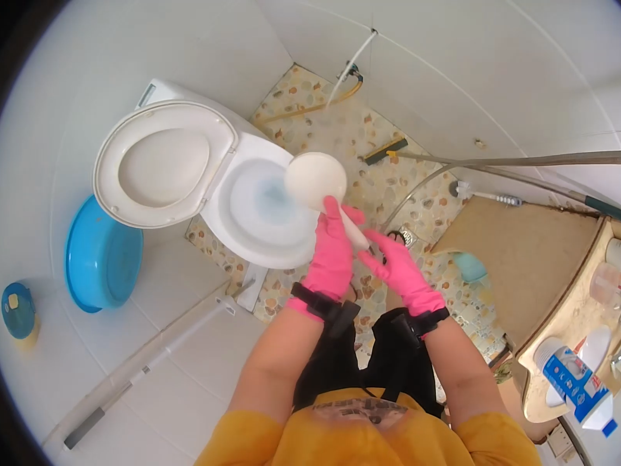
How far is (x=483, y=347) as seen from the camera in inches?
39.25

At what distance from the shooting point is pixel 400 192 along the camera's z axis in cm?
99.2

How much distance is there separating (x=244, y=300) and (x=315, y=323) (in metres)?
0.97

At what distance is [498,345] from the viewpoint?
955mm

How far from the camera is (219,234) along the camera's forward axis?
0.77 m

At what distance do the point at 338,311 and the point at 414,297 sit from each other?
0.13 metres

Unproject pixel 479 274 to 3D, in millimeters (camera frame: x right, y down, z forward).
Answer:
(653, 160, 751)

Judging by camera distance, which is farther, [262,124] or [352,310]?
[262,124]

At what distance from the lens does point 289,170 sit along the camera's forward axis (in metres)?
0.35

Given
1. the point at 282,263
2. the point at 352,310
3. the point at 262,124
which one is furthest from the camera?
the point at 262,124

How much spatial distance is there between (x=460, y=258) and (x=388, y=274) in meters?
0.62

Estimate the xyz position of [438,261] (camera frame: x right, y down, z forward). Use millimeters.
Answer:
(600, 131, 1000)

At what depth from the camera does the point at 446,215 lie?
0.96m

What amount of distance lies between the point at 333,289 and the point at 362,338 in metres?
0.93

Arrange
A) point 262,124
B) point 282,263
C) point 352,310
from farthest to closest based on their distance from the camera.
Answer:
point 262,124, point 282,263, point 352,310

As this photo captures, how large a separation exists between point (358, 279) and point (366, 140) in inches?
25.14

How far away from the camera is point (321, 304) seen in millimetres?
355

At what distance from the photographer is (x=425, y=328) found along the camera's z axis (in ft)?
1.16

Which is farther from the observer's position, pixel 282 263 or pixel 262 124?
pixel 262 124

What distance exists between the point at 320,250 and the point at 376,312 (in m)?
0.91

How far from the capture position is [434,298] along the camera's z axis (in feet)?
1.16

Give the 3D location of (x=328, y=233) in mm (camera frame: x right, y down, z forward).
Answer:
(28, 0, 376)
